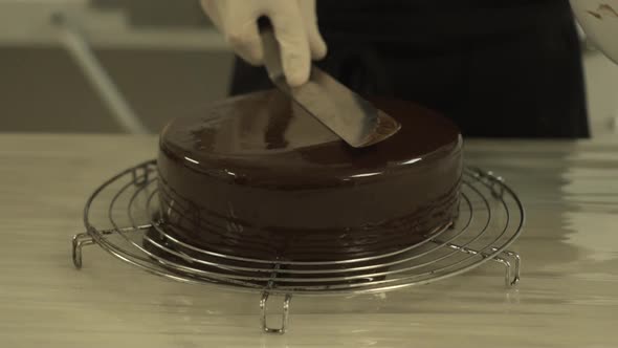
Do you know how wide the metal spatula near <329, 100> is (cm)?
~3.2 centimeters
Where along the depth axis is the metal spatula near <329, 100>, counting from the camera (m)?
~0.922 meters
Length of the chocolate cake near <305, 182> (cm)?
~21.5 centimeters
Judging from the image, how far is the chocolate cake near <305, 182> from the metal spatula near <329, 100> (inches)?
~3.6 inches
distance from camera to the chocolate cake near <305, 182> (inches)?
~33.8 inches
